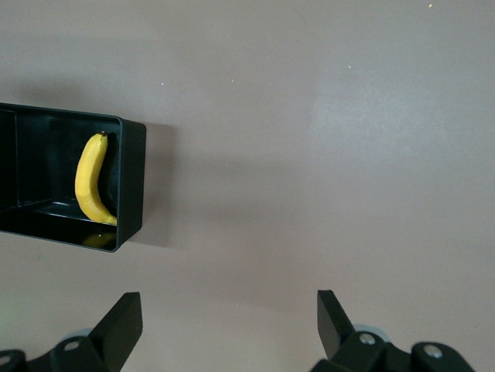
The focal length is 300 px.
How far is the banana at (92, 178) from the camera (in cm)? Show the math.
Actual size ≈ 16.1 cm
Edge pixels: (88, 140), (97, 222)
Size in the image = √((97 − 88)² + (222 − 140)²) = 82 px
Distance from the camera = focal length × actual size ÷ size in the image = 300 × 16.1 ÷ 82 = 58.9 cm
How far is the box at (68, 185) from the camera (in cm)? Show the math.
Actual size ≈ 25.2 cm
Edge pixels: (62, 242), (76, 112)
Size in the image = √((76 − 62)² + (242 − 112)²) = 131 px
Distance from the camera = focal length × actual size ÷ size in the image = 300 × 25.2 ÷ 131 = 57.7 cm
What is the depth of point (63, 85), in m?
0.608
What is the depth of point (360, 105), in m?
0.519
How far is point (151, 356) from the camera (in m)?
0.682
